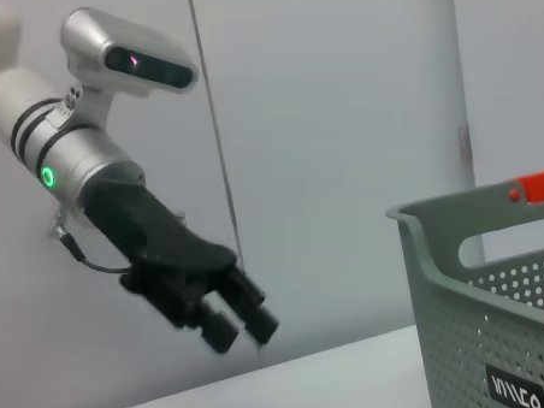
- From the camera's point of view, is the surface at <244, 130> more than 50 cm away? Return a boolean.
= True
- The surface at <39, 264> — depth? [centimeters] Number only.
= 81.0
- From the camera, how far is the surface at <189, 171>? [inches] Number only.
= 33.2
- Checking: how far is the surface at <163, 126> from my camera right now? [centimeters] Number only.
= 82.9
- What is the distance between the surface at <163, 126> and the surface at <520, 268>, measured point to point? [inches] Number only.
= 16.8
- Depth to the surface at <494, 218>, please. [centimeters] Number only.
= 58.1
